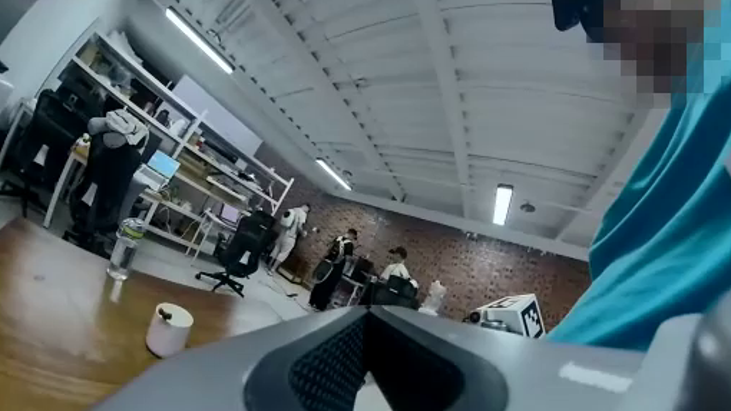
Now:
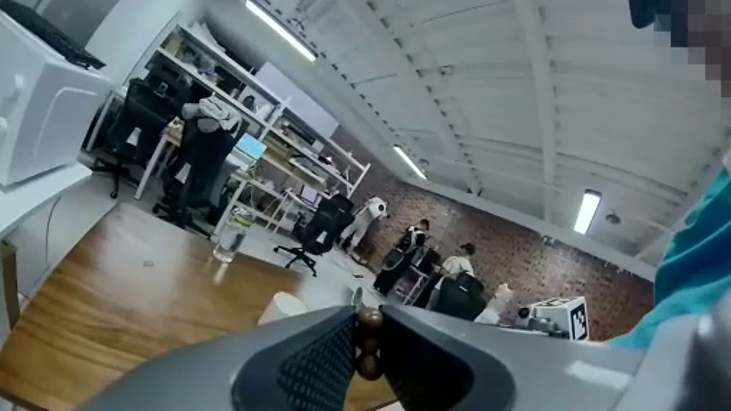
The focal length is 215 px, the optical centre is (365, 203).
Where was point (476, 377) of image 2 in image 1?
on the gripper
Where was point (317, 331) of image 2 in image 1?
on the gripper
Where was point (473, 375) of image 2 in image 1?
on the gripper
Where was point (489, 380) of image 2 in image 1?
on the gripper
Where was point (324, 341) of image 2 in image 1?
on the gripper
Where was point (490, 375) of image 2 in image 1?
on the gripper
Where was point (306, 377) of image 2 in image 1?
on the gripper
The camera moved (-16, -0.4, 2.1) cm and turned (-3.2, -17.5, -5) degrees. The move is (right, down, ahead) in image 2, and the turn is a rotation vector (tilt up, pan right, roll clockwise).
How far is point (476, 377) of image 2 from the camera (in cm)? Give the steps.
Match in image 1: it moves with the camera, so can't triangulate
Depth by eye ≈ 4.3 cm
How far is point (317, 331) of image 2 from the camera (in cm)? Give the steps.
Match in image 1: it moves with the camera, so can't triangulate
Depth by eye ≈ 7.0 cm
